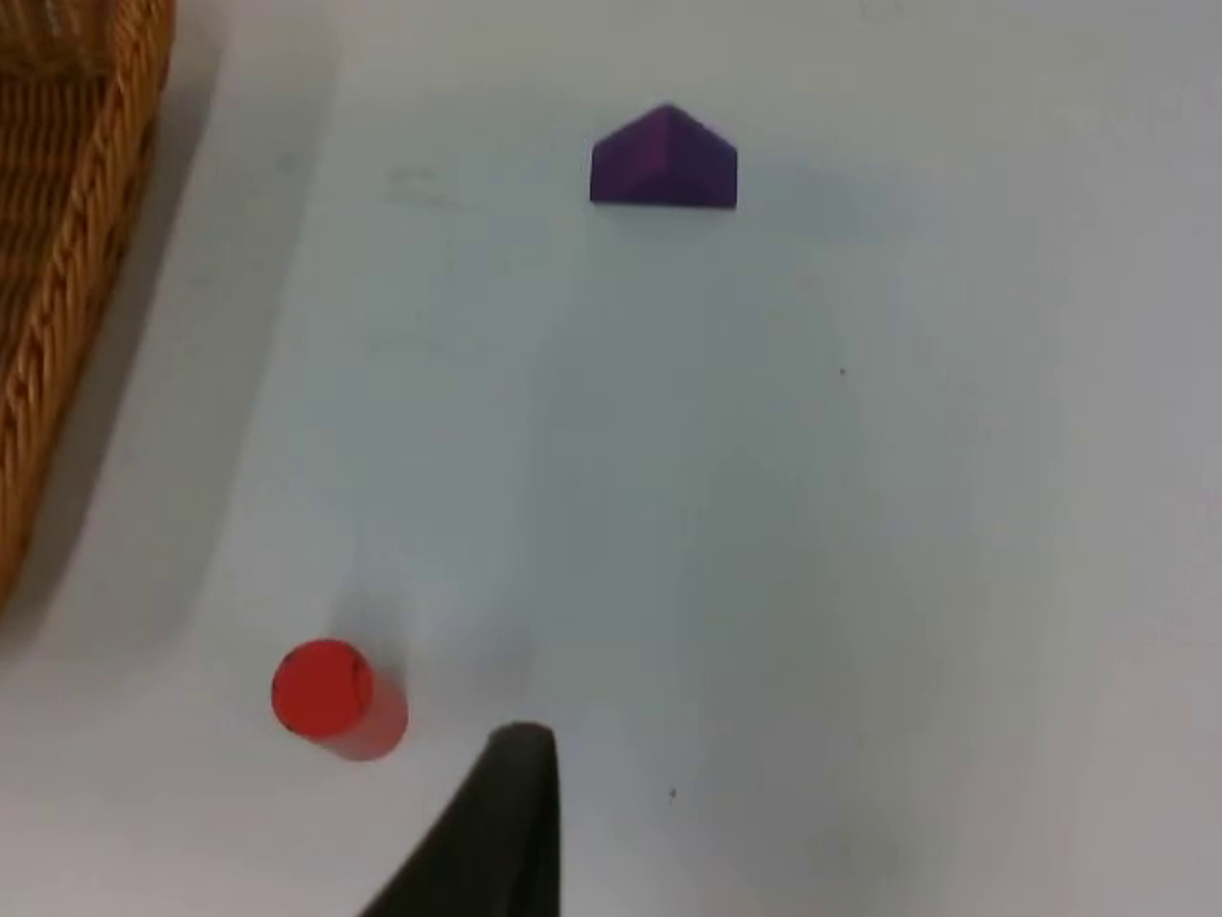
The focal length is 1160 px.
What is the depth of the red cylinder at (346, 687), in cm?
32.3
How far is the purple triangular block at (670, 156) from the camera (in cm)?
46.7
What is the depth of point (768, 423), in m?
0.435
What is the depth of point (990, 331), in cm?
45.0
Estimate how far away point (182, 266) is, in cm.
46.0
